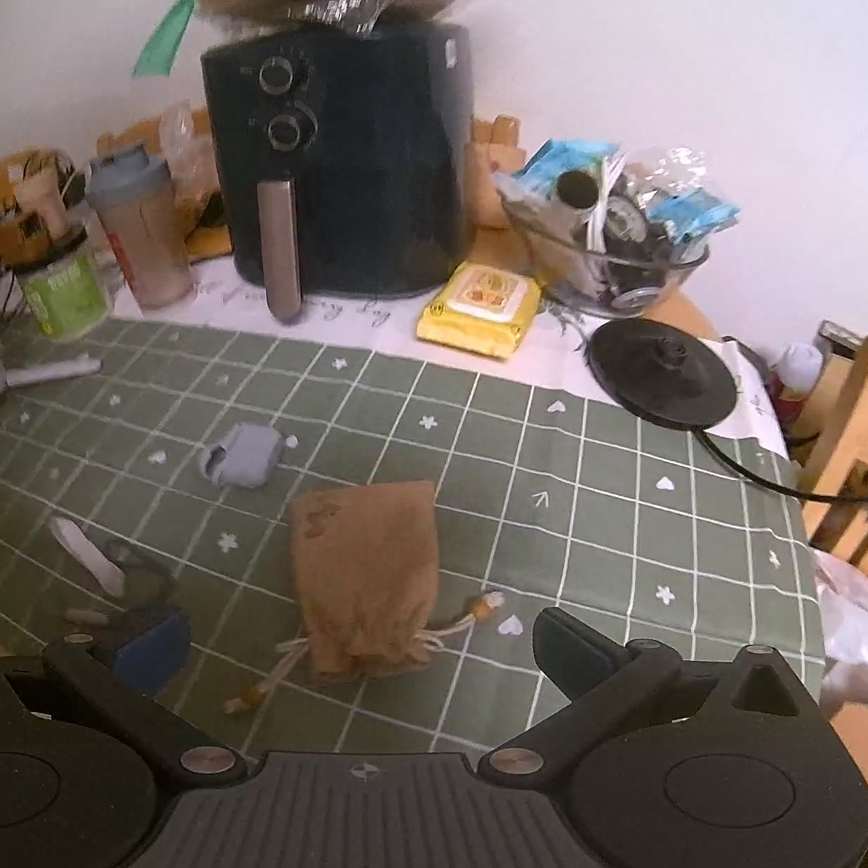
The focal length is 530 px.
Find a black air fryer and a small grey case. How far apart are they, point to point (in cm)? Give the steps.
Black air fryer: pixel (342, 137), depth ≈ 38.3 cm
Small grey case: pixel (244, 460), depth ≈ 37.2 cm
Difference in the image plane ≈ 29.0 cm
Depth difference = 38.3 − 37.2 = 1.1 cm
Straight-line distance = √(difference in the image plane² + depth difference²) = √(29.0² + 1.1²) = 29.0 cm
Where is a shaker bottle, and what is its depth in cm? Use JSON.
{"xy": [131, 184], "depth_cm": 41.9}
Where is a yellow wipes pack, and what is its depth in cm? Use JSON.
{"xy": [482, 311], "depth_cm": 44.2}
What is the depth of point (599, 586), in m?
0.311
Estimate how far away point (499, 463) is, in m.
0.380
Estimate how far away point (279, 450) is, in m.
0.390
